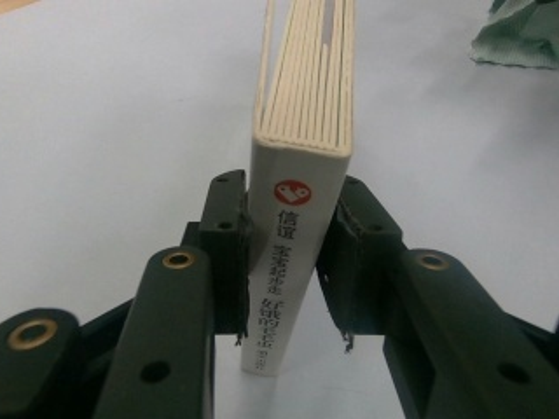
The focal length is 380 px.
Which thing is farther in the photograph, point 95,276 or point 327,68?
point 95,276

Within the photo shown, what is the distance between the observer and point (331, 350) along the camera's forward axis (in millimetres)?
167

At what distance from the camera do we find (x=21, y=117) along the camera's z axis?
23.6 cm

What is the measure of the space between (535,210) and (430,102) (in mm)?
109

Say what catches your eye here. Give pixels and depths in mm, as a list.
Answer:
- crumpled green cloth [547,32]: 336 mm

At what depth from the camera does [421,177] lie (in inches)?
9.48

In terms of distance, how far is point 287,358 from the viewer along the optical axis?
0.16 meters

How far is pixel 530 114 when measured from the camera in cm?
29.7

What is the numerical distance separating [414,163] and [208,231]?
20.2 centimetres

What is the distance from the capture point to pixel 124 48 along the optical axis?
0.980 ft

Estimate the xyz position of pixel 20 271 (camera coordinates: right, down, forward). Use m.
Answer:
(-0.123, 0.029, 0.172)

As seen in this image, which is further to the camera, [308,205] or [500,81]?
[500,81]

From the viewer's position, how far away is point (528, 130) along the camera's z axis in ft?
0.93

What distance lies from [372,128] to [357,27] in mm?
150

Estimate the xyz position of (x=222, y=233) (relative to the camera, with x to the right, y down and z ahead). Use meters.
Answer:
(-0.012, 0.005, 0.077)

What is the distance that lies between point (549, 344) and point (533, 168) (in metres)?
0.23

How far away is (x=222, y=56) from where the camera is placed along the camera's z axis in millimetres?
304

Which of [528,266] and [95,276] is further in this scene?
[528,266]
